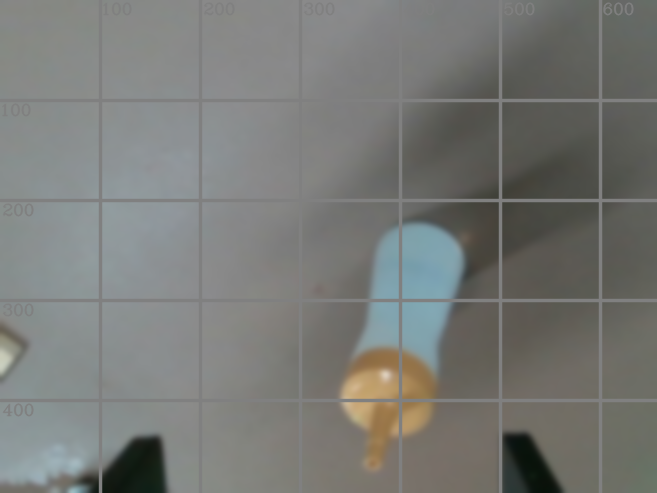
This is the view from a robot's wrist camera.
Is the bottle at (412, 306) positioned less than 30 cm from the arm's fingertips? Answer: yes
